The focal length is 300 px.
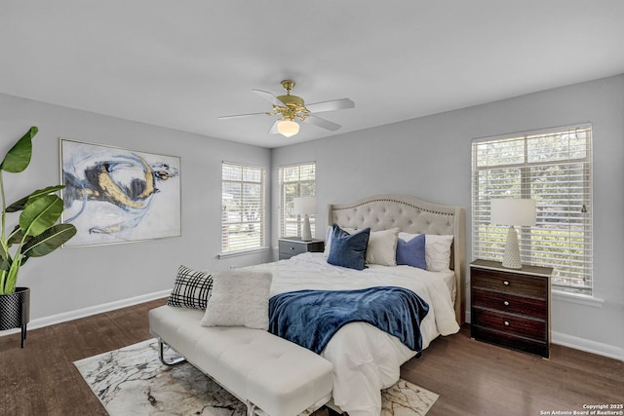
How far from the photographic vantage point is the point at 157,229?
4445 mm

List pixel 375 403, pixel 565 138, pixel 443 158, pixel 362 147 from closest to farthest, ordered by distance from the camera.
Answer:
1. pixel 375 403
2. pixel 565 138
3. pixel 443 158
4. pixel 362 147

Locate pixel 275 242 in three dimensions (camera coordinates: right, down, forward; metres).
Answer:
(-0.73, 0.68, 6.04)

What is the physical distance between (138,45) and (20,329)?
3.39 metres

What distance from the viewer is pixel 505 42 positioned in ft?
7.20

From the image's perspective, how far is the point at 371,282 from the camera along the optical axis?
2885mm

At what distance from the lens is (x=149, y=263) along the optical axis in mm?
4391

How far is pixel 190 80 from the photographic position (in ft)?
9.33

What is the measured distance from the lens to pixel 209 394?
2.26 metres

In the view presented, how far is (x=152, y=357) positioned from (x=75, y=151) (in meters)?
2.67

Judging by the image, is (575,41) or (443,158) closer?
(575,41)

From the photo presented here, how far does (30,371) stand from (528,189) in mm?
5019

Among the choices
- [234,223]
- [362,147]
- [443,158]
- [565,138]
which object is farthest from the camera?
[234,223]

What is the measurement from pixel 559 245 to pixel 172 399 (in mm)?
3780

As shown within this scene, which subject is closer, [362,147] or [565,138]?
[565,138]

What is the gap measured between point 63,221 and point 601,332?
19.1 feet

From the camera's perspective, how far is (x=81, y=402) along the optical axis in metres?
2.17

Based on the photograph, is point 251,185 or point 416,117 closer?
point 416,117

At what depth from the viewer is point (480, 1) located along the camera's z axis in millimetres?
1762

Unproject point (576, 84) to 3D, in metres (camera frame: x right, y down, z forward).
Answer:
(2.60, -1.21, 2.96)

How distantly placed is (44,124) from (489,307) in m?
5.29

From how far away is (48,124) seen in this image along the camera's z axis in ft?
11.5

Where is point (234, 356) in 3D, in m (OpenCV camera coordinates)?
(-0.48, 0.92, 1.87)
